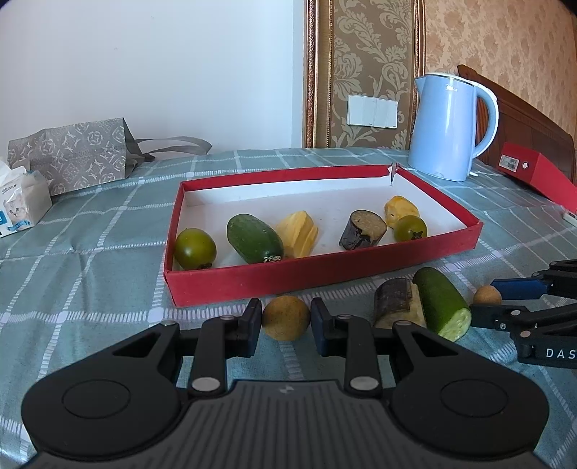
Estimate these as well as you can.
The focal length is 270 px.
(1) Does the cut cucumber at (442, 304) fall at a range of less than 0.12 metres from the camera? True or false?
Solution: False.
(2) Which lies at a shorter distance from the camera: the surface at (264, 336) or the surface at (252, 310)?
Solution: The surface at (252, 310).
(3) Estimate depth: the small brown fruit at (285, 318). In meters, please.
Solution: Around 0.139 metres.
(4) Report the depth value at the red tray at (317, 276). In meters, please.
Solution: Around 0.197 metres.
